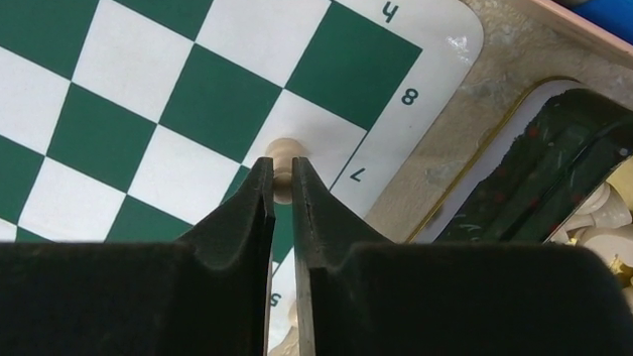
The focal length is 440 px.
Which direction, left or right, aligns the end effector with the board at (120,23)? Left.
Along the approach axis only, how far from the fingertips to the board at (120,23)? Approximately 4.6cm.
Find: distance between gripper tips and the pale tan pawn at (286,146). Approximately 2.1cm.
